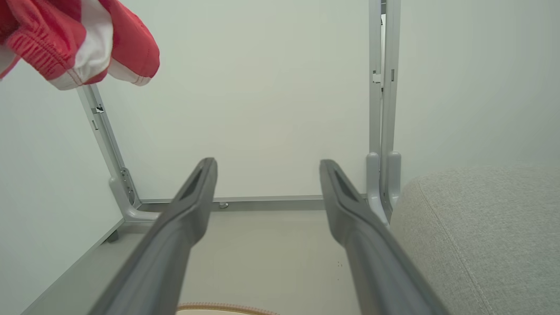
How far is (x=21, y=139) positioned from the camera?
1.957ft

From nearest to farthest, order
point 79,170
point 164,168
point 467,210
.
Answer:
1. point 467,210
2. point 79,170
3. point 164,168

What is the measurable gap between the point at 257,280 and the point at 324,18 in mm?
774

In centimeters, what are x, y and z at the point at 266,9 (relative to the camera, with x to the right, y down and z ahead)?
(-3.9, -43.6, 73.4)

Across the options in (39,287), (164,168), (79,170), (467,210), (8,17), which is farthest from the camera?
(164,168)

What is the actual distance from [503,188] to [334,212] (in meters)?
0.465

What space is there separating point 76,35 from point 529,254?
459 millimetres

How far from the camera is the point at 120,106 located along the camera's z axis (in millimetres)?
907

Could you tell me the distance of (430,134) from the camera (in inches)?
32.46

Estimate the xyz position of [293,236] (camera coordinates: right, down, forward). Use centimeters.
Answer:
(4.4, 26.5, 89.2)

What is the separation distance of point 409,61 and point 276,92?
0.394m

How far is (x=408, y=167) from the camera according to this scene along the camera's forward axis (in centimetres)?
87.5

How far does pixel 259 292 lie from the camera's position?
2.319ft

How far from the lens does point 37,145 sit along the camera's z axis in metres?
0.638

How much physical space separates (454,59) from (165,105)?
913 mm

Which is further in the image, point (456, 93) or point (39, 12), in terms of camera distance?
point (456, 93)

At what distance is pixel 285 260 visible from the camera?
2.612 feet

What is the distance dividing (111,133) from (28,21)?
3.321 feet

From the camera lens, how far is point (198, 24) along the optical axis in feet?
2.516

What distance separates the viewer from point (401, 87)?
781mm

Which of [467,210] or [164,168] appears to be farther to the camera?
[164,168]

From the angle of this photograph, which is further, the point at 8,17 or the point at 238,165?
the point at 238,165

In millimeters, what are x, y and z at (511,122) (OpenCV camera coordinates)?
(675, -102, 779)
